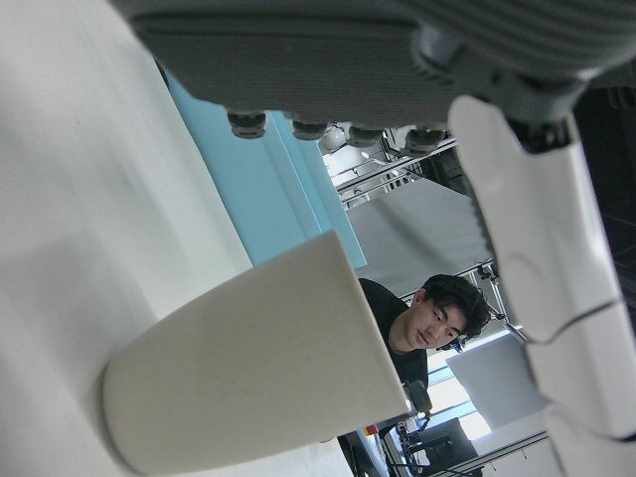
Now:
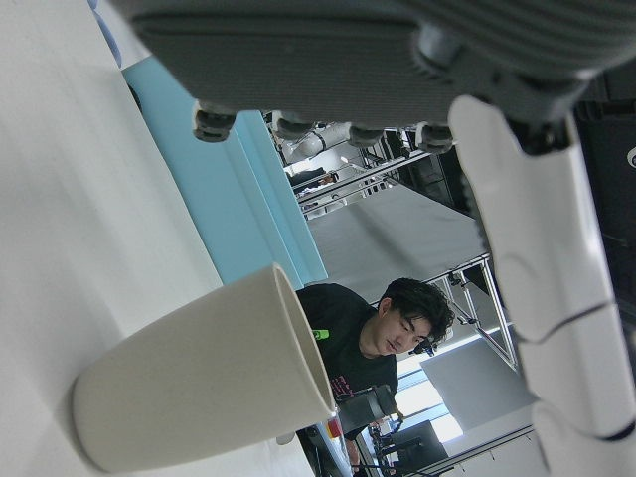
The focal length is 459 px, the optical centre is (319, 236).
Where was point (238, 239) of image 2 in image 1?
[271, 225]
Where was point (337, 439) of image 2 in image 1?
[372, 437]
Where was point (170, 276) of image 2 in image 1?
[203, 260]
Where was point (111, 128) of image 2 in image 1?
[138, 102]
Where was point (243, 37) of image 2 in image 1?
on the gripper
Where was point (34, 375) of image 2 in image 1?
[57, 359]
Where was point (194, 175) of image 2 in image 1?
[224, 156]
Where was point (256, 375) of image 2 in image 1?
[321, 358]
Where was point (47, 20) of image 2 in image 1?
out of view
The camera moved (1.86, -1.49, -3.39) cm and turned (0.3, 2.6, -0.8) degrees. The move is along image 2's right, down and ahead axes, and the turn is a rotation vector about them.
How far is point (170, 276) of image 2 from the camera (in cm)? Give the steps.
Same point in image 1: (203, 260)
Lens distortion: small
With the camera's turn undone = (203, 260) rotated by (-0.3, -2.6, 0.8) degrees = (180, 261)
Disparity in y = 261 - 276 = -15 px
Pixels from centre = 261 - 236 = 25 px
Depth = (focal length * move down - pixels from centre * move ahead) / disparity = (459 * (-1.49) - 25 * (-3.39)) / (-15) = (-683.91 - (-84.75)) / (-15) = -599.16 / (-15) = 39.9 cm
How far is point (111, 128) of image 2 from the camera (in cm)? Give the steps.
Same point in image 1: (138, 102)
Lens distortion: small
With the camera's turn undone = (138, 102) rotated by (-0.3, -2.6, 0.8) degrees = (116, 99)
Disparity in y = 99 - 128 = -29 px
Pixels from centre = 99 - 236 = -137 px
Depth = (focal length * move down - pixels from centre * move ahead) / disparity = (459 * (-1.49) - (-137) * (-3.39)) / (-29) = (-683.91 - 464.43) / (-29) = -1148.34 / (-29) = 39.6 cm
